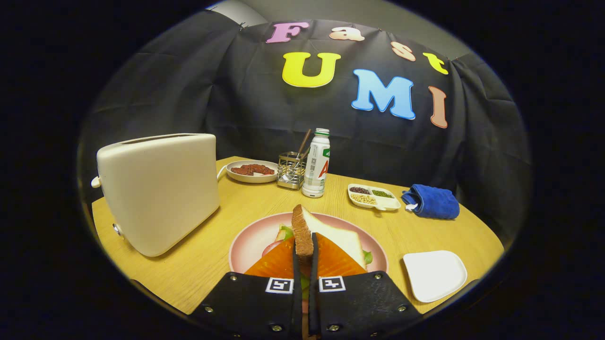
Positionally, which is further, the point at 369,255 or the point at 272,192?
the point at 272,192

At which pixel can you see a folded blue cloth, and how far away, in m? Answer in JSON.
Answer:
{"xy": [432, 201], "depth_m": 0.331}

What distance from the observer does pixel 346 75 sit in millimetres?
619

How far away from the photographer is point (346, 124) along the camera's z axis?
69.0cm

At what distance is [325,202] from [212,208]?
264 millimetres

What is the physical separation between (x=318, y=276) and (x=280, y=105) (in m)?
0.790

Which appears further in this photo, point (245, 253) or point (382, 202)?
point (382, 202)

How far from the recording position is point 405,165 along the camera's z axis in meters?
0.700

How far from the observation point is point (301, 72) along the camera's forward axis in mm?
637

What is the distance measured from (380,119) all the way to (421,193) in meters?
0.484

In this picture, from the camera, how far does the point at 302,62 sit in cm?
61.9

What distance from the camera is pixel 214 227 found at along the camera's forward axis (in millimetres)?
223

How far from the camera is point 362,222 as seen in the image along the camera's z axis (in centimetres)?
31.0

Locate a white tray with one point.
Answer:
[434, 274]

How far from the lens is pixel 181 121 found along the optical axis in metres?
0.576

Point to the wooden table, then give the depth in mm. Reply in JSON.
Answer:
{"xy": [203, 257], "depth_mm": 152}

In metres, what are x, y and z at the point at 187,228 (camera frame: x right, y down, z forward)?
(-0.184, 0.092, 0.173)

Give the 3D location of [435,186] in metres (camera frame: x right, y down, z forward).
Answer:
(0.782, 0.074, 0.704)

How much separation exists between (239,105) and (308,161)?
0.631 m

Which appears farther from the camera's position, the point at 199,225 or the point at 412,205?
the point at 412,205

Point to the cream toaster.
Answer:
(158, 189)

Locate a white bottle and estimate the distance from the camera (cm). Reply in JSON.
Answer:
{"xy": [316, 165], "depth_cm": 38.5}

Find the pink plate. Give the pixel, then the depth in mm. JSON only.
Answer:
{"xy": [250, 243], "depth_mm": 191}
